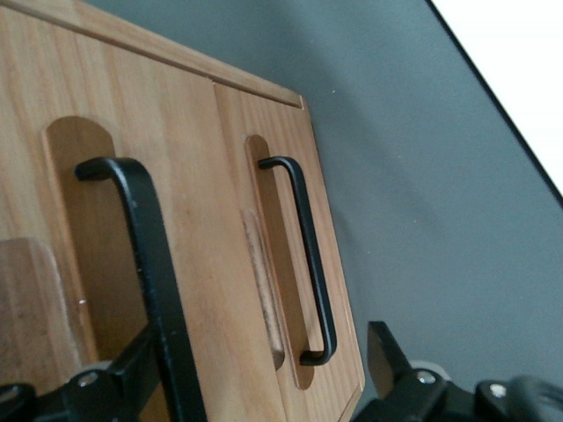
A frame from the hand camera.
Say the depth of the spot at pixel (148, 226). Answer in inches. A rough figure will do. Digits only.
5
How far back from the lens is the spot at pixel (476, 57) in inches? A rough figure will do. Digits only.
12
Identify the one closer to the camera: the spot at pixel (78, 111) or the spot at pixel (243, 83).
spot at pixel (78, 111)
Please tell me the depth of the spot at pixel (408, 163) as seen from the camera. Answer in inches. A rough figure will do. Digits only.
14
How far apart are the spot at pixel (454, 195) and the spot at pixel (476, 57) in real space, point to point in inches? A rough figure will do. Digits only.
5
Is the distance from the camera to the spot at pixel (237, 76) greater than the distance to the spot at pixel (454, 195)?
No
